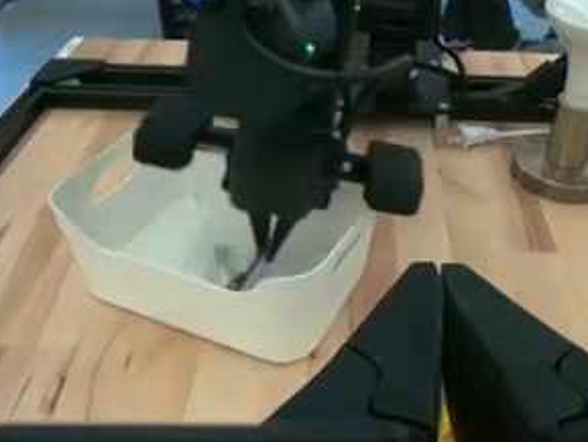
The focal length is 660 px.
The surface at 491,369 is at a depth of 0.073 m.
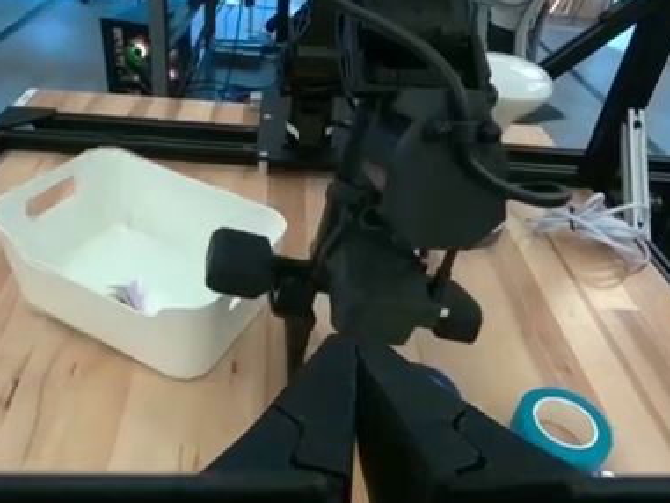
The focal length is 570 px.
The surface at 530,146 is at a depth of 0.770 m.
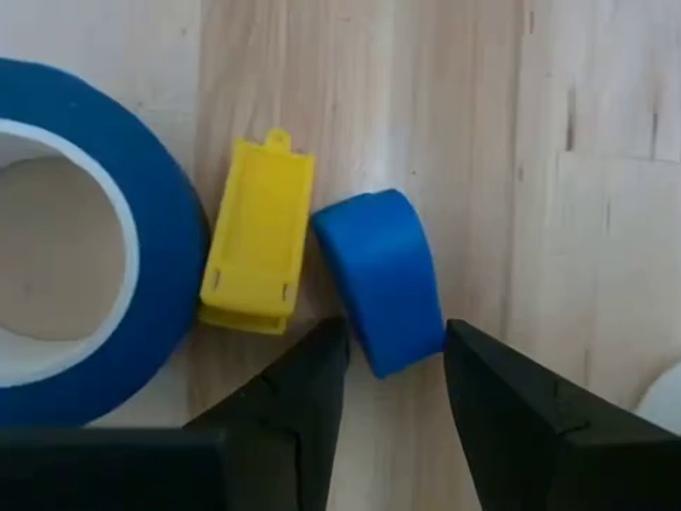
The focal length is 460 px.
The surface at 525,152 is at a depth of 0.110 m.
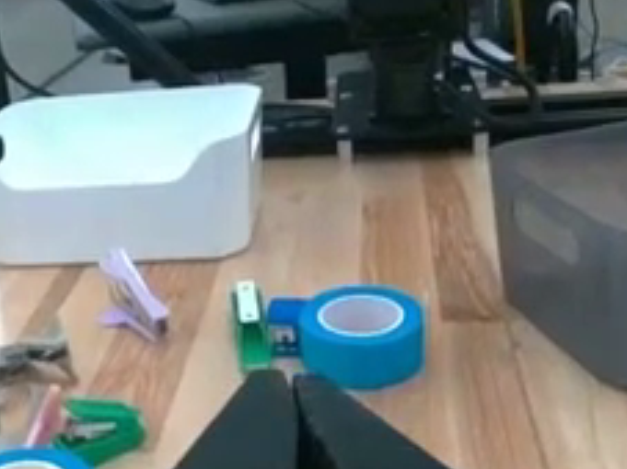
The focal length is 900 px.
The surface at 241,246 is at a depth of 0.589 m.
